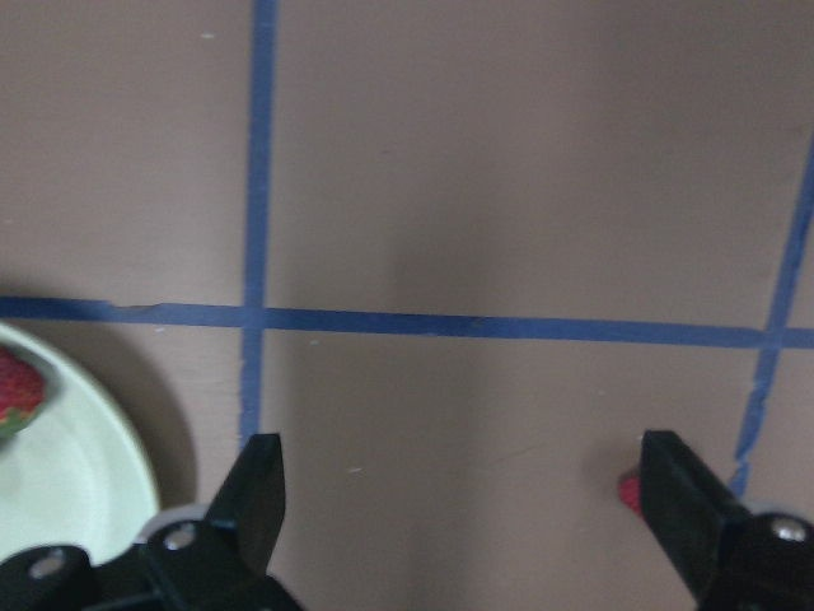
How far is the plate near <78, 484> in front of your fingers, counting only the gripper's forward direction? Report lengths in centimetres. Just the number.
9.7
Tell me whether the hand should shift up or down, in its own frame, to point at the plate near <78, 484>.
down
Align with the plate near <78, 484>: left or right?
left
